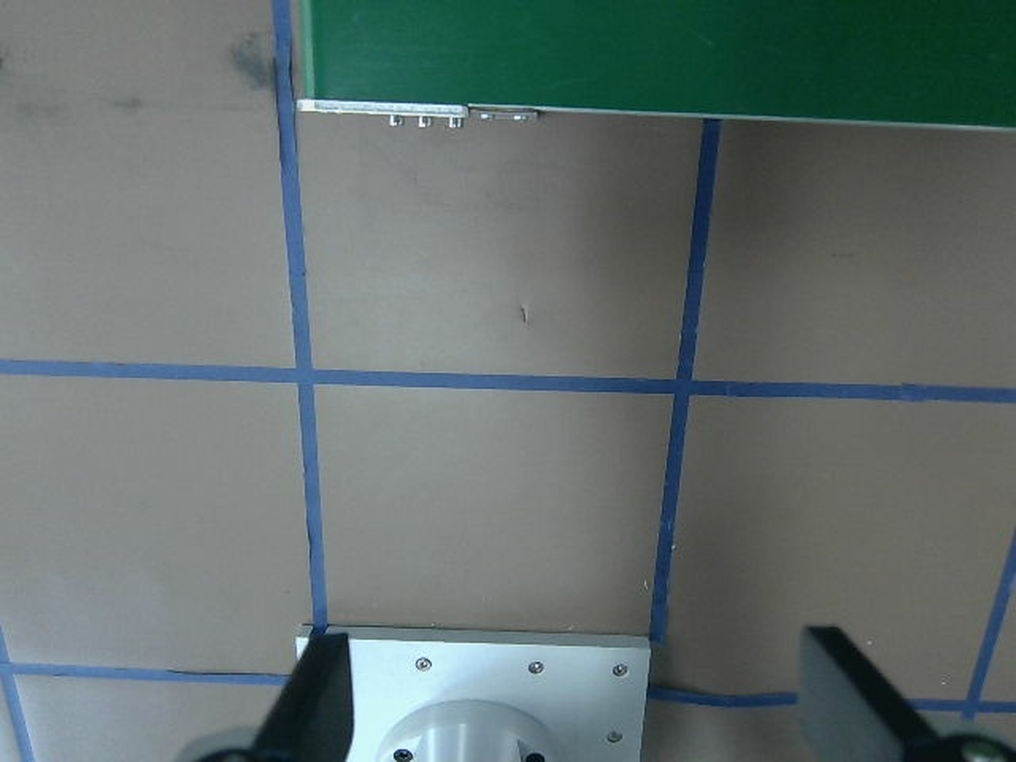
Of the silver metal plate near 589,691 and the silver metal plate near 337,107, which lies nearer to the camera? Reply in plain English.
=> The nearer to the camera, of the silver metal plate near 589,691 and the silver metal plate near 337,107, is the silver metal plate near 337,107.
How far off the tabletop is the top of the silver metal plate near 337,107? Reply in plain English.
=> Measured up from the tabletop, the highest point of the silver metal plate near 337,107 is at 0.073 m.
